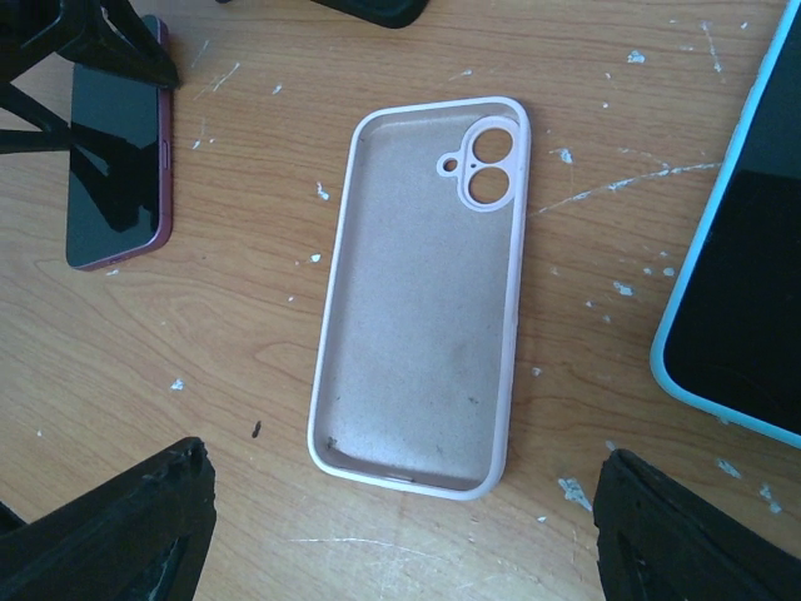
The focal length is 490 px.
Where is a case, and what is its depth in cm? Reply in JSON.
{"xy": [413, 391], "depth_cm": 18.7}
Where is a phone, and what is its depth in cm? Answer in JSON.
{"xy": [120, 163], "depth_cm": 26.8}
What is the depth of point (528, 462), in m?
0.169
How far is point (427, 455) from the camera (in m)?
0.179
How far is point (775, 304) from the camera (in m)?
0.144
